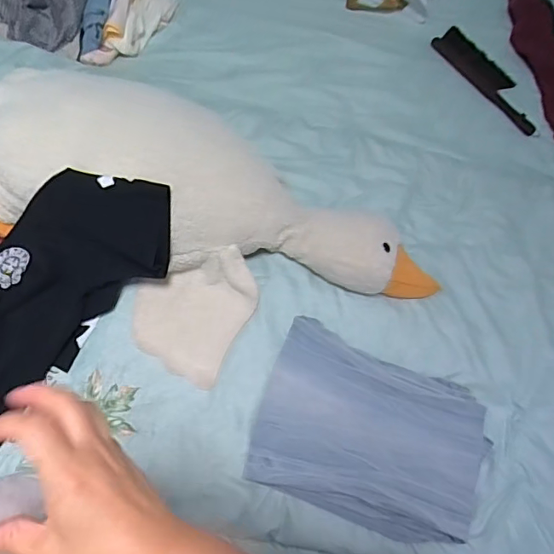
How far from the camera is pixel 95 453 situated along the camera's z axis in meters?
0.306

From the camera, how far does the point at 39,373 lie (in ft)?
2.626

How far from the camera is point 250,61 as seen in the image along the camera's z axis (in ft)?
4.030

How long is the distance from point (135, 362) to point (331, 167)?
550 mm

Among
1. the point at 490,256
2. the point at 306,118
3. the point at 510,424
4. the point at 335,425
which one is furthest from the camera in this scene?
the point at 306,118

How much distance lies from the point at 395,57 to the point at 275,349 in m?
0.856

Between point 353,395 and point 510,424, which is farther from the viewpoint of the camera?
point 510,424

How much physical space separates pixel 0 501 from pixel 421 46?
133.6 centimetres

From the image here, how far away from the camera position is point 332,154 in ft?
3.386

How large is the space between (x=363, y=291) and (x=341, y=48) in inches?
29.12

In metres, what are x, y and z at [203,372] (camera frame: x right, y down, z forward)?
(-0.126, 0.164, 0.832)

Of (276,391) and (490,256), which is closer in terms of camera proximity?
(276,391)

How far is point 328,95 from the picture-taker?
46.43 inches

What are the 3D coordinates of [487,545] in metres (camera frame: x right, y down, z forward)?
(0.332, 0.423, 0.770)

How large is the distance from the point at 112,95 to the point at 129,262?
0.281 meters

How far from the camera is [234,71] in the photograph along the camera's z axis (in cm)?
120.2

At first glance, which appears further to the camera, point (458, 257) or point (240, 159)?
point (458, 257)

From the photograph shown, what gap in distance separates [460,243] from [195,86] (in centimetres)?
68.5

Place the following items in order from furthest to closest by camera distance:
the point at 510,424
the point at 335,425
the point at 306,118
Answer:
the point at 306,118
the point at 510,424
the point at 335,425

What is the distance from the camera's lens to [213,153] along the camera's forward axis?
31.92 inches

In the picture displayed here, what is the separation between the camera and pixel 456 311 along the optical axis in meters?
0.882

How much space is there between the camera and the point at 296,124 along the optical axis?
42.47 inches

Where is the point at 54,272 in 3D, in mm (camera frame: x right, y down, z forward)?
(-355, -7, 777)
